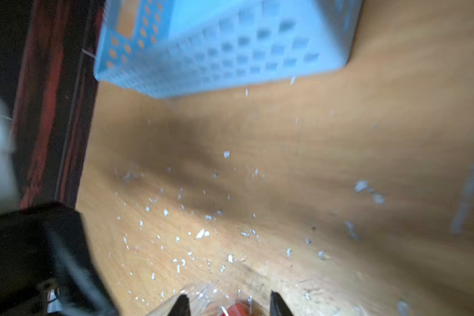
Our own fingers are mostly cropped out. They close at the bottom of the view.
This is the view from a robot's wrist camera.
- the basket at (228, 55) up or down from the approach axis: up
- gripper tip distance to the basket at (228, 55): 15.7cm
